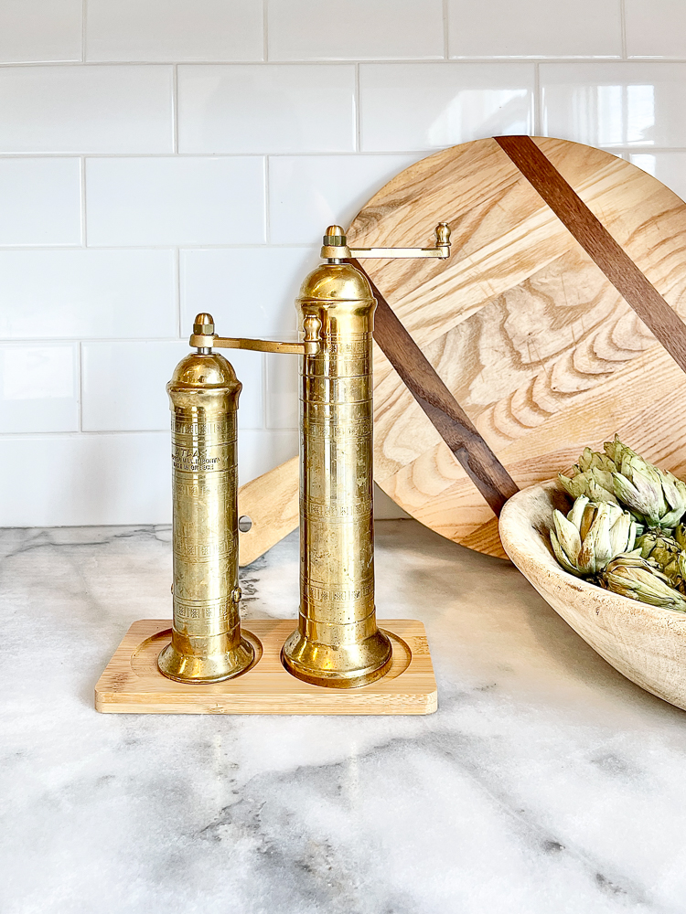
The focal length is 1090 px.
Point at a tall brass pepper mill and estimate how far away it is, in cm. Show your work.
Position in the image: (341, 472)
Edge pixels: (334, 687), (341, 230)
Size in the image = √((341 − 334)² + (687 − 230)²) = 457 px
Actual size ≈ 27.6 cm
Distance from the camera = focal length × actual size ÷ size in the image = 1090 × 27.6 ÷ 457 = 65.8 cm
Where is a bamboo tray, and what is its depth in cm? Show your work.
Position in the image: (262, 676)
Edge pixels: (98, 682), (433, 676)
Size in the image = √((433 − 98)² + (682 − 676)²) = 335 px
Actual size ≈ 20.3 cm
Distance from the camera = focal length × actual size ÷ size in the image = 1090 × 20.3 ÷ 335 = 66.1 cm
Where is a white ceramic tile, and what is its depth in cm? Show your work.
Position in the image: (145, 380)
Edge pixels: (81, 386), (261, 384)
Size in the image = √((261 − 81)² + (386 − 384)²) = 180 px
Actual size ≈ 16.3 cm
Distance from the camera = focal length × actual size ÷ size in the image = 1090 × 16.3 ÷ 180 = 98.7 cm
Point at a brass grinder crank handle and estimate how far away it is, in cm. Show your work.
Position in the image: (217, 342)
Edge pixels: (190, 336), (318, 341)
Size in the image = √((318 − 190)² + (341 − 336)²) = 128 px
Actual size ≈ 7.7 cm
Distance from the camera = focal length × actual size ÷ size in the image = 1090 × 7.7 ÷ 128 = 65.6 cm
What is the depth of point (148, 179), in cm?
96.7
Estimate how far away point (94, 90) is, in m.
0.957
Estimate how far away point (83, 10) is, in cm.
95.3
